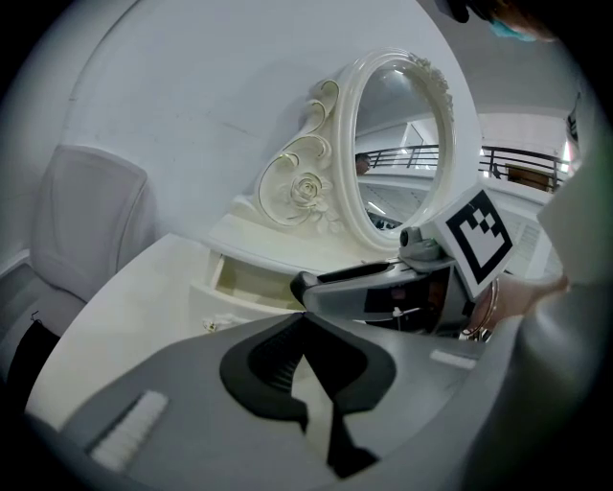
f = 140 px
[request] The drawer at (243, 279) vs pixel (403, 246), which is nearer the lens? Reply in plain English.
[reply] That would be pixel (403, 246).
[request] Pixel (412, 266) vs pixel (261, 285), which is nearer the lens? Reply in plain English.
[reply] That would be pixel (412, 266).
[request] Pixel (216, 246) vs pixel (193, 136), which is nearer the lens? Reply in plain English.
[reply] That would be pixel (216, 246).
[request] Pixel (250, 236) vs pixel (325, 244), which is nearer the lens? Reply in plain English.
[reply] That would be pixel (250, 236).
